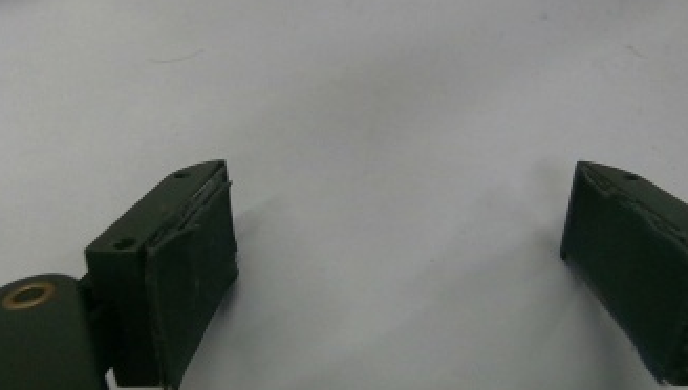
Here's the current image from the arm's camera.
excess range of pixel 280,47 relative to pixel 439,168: 0.8 inches
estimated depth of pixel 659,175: 4.4 inches
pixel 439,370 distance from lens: 3.7 inches
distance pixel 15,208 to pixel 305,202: 2.8 inches
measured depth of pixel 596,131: 4.7 inches
